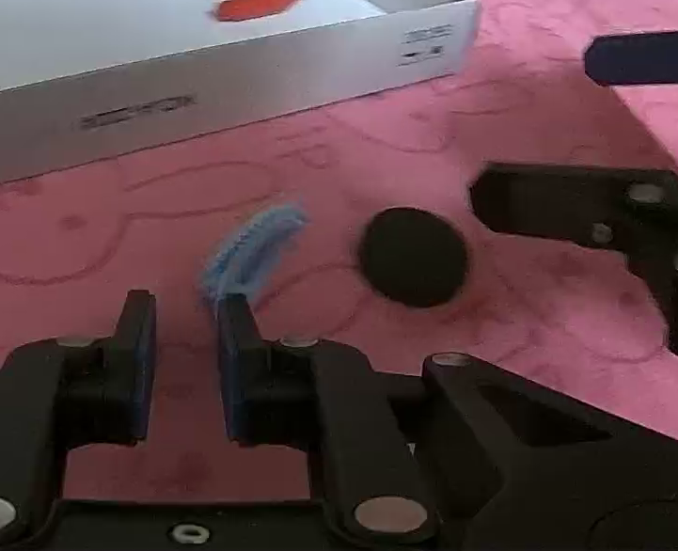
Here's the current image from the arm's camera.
Which object, the point at (x=484, y=272) or the point at (x=264, y=330), has more distance to the camera? Use a full sentence.
Answer: Of the point at (x=484, y=272) and the point at (x=264, y=330), the more distant from the viewpoint is the point at (x=484, y=272).
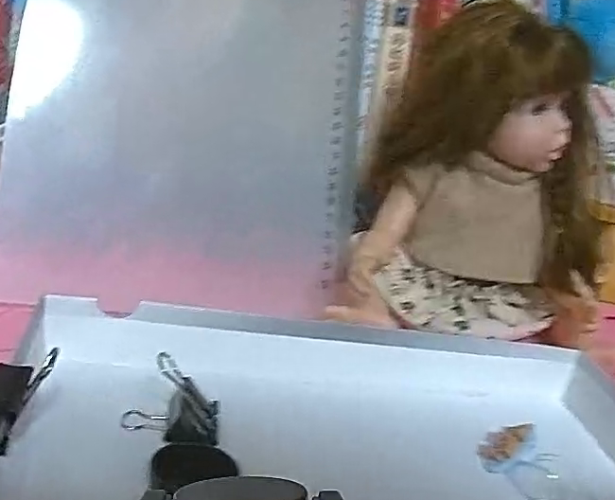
Which object, the point at (x=387, y=154) or the point at (x=48, y=237), has more distance to the camera? Use a full sentence.
Answer: Of the point at (x=387, y=154) and the point at (x=48, y=237), the more distant from the viewpoint is the point at (x=387, y=154).
